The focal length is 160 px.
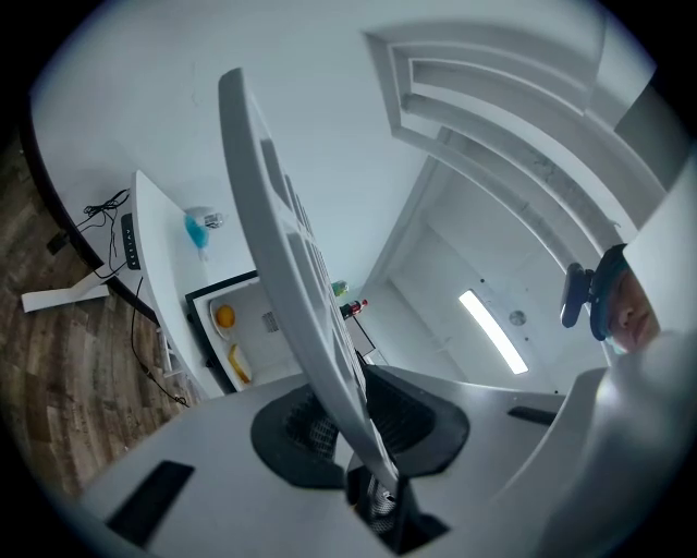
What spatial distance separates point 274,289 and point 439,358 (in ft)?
9.577

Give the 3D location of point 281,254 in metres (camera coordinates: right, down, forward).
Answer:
(-0.020, -0.008, 0.046)

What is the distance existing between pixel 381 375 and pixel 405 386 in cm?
1.6

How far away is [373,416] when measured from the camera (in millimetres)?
83

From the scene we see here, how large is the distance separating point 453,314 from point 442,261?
36.83 inches

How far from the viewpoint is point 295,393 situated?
6.5cm

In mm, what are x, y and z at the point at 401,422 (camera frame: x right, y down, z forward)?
(26, 72, 66)

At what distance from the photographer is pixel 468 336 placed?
7.456 feet

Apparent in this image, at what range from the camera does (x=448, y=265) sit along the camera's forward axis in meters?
2.505

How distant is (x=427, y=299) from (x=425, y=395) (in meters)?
3.057

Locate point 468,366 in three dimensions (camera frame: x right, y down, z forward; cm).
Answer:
(185.1, 134.1, 204.4)

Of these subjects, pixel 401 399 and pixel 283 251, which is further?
pixel 401 399

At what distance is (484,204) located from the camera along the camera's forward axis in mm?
1620

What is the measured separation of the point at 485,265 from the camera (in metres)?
1.889

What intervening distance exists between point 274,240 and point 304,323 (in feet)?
0.088

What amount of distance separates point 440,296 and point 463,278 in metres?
0.558

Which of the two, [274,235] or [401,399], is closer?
[274,235]

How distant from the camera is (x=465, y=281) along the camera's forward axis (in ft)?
7.468

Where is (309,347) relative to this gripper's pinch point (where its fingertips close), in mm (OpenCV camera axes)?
(-21, -31, -59)

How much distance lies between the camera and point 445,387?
2.45 inches

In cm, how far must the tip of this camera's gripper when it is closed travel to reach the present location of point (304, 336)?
7.3

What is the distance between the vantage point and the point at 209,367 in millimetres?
294
